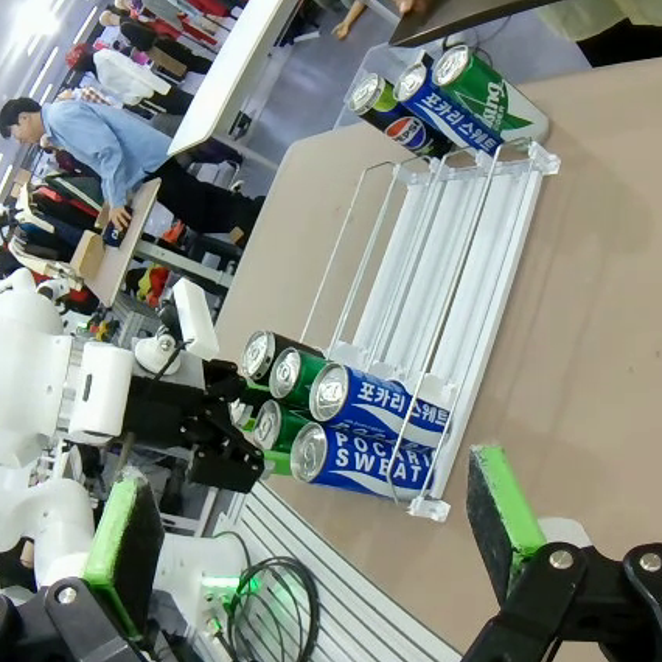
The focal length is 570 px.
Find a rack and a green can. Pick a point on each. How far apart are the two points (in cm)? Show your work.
Rack: at (418, 322), depth ≈ 62.2 cm
Green can: at (294, 370), depth ≈ 53.0 cm
Gap across the image ≈ 13.5 cm
Depth gap = 62.2 - 53.0 = 9.2 cm
Straight-line distance = √(gap across the image² + depth gap²) = √(13.5² + 9.2²) = 16.3 cm
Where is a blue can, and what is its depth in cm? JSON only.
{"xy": [415, 90], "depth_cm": 55.4}
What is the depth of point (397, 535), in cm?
54.9
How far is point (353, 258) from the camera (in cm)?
79.0
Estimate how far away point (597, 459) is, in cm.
40.8
